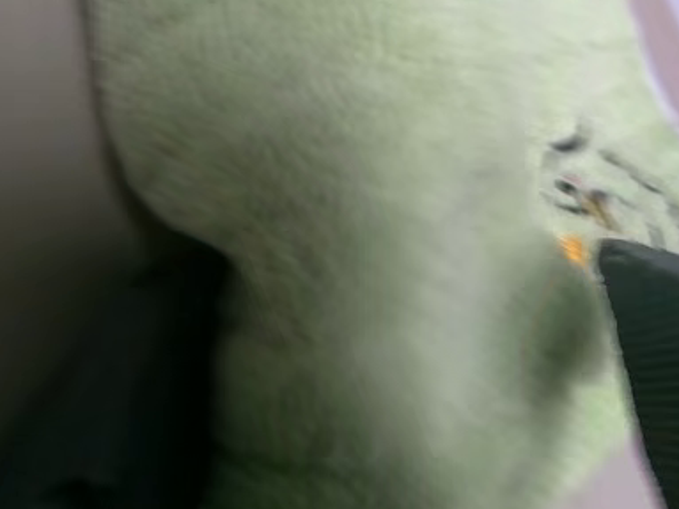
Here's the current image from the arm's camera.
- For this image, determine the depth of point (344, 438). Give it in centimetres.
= 7.4
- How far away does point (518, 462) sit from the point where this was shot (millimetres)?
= 94
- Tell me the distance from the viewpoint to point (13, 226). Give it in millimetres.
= 81
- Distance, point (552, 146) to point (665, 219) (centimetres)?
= 4.3
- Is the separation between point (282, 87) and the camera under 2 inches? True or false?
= false
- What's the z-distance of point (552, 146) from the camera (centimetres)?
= 13.2
